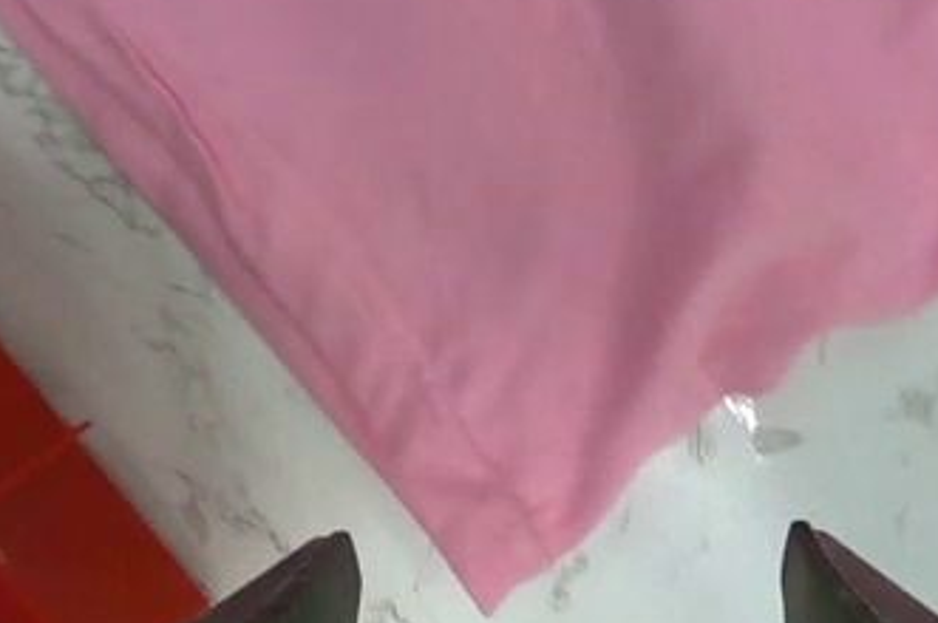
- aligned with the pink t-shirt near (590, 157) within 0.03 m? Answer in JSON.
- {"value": true}
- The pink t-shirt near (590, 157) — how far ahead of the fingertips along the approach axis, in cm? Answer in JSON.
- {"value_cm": 10.6}
